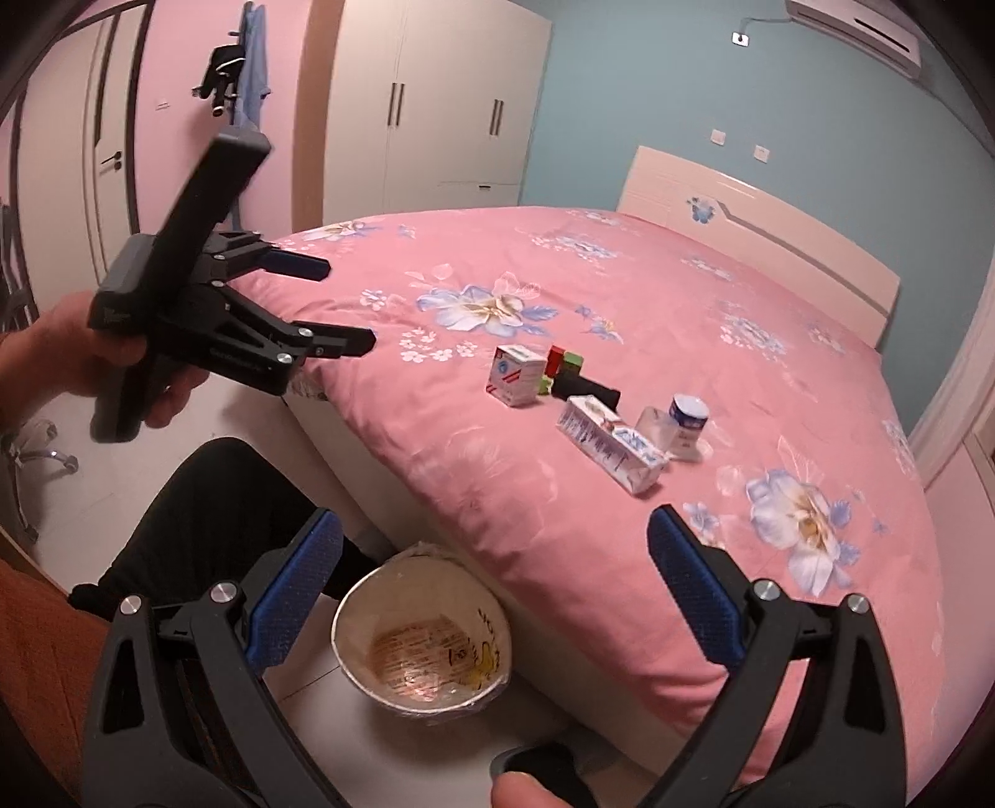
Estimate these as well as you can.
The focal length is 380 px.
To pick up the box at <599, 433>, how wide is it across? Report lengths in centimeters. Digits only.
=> 5.0
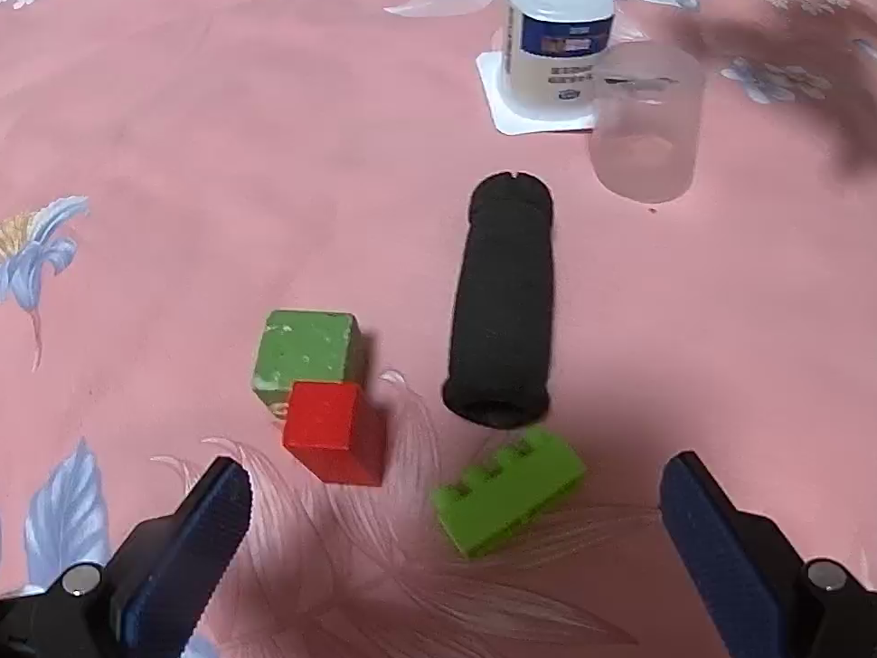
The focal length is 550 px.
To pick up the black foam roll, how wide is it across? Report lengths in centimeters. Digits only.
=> 3.2
